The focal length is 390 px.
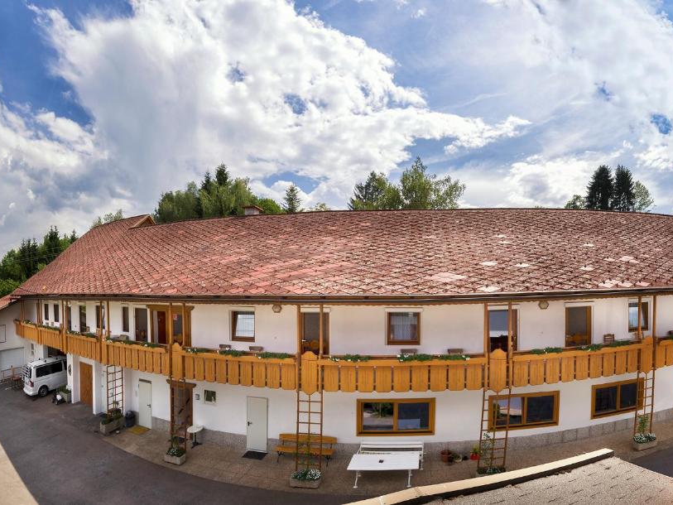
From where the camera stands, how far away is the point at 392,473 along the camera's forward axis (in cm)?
1245

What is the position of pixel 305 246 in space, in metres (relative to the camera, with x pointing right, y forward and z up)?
(-1.35, 17.32, 0.27)

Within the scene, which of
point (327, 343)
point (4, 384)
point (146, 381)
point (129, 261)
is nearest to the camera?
point (327, 343)

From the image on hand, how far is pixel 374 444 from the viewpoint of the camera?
43.0 feet

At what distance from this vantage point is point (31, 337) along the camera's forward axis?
22.8 meters

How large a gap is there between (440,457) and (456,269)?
647 cm

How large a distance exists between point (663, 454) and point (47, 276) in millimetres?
33487

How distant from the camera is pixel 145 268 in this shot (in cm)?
1855

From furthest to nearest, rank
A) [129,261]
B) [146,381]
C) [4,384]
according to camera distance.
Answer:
[4,384] > [129,261] > [146,381]

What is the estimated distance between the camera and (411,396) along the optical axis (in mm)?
13176

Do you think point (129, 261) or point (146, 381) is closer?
point (146, 381)

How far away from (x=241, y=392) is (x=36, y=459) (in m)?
8.42

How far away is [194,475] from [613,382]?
1571 cm

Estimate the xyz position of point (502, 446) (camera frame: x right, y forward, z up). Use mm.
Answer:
(5891, 13212, -6857)

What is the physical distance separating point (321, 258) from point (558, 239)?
34.7 ft

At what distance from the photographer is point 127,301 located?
16.9 metres

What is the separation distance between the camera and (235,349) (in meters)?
14.2

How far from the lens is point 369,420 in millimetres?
13508

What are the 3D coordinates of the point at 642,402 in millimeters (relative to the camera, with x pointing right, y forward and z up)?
(12067, 14334, -5924)

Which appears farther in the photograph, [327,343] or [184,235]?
[184,235]

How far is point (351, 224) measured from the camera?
19433 mm

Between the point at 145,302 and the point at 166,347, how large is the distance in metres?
2.62

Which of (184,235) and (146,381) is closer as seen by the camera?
(146,381)
